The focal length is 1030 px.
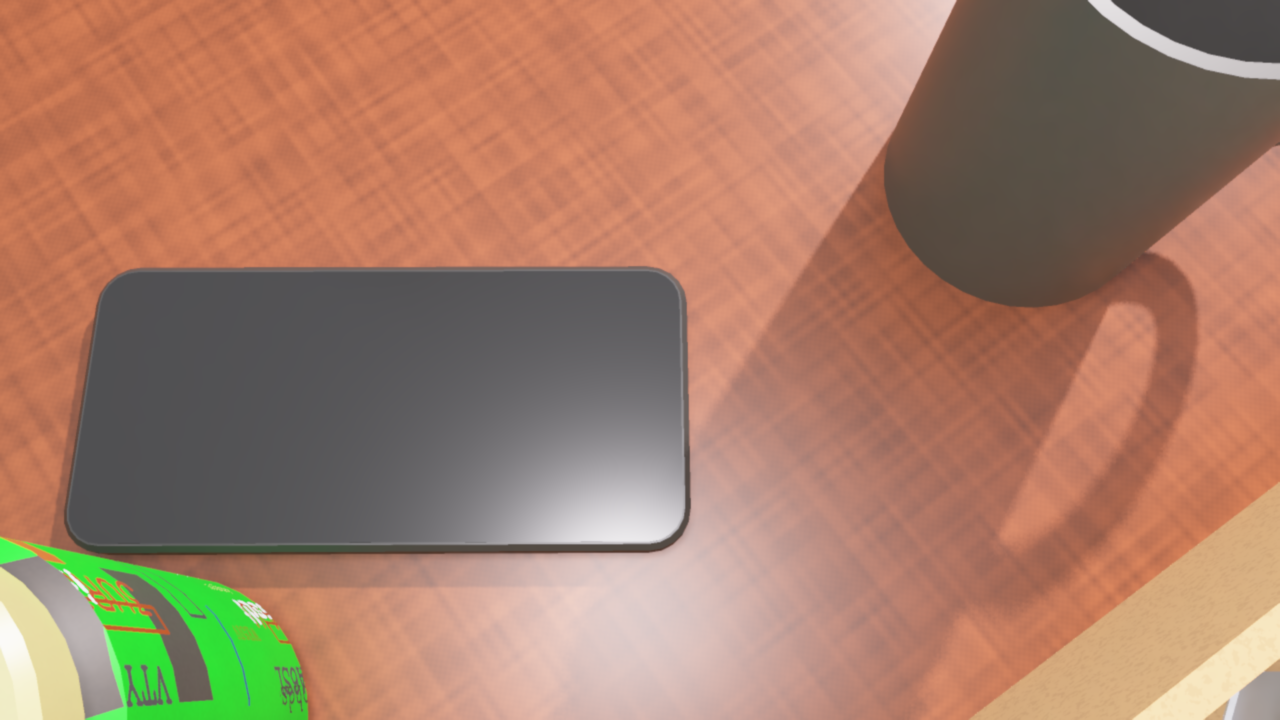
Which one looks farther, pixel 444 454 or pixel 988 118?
pixel 444 454

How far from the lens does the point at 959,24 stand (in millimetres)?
220

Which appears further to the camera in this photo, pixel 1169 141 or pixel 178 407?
pixel 178 407

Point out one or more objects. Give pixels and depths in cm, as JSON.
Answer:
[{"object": "phone", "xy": [384, 412], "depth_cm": 25.8}]

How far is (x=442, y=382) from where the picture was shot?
0.854 feet

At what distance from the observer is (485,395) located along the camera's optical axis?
260mm

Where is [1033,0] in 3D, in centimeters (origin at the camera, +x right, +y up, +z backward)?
(7.1, 6.5, -18.6)

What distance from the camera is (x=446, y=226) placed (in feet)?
0.924

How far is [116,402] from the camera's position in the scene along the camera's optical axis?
0.259 meters

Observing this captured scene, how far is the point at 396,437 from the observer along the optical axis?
0.841 ft

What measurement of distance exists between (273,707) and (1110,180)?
204 mm

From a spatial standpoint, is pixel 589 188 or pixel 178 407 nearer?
pixel 178 407

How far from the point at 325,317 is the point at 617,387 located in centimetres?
7.8

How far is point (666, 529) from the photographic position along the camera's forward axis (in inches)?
9.84

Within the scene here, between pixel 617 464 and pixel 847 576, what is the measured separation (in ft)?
0.208

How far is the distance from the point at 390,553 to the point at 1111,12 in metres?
0.194

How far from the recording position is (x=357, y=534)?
0.818ft

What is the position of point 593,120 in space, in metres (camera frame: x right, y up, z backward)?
(-0.013, 0.068, -0.291)
